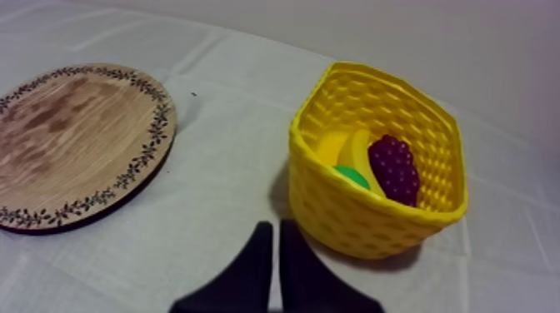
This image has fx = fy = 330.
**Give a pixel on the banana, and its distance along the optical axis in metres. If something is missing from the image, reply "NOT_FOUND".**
(353,150), 0.380m

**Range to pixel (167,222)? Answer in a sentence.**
Pixel (167,222) is at a depth of 0.291m.

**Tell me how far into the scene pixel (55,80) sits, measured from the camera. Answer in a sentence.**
In camera coordinates, pixel (55,80) has a depth of 0.390m.

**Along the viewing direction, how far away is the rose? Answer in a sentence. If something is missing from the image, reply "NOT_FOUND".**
NOT_FOUND

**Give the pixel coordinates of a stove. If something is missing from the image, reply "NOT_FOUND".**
NOT_FOUND

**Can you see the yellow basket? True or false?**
true

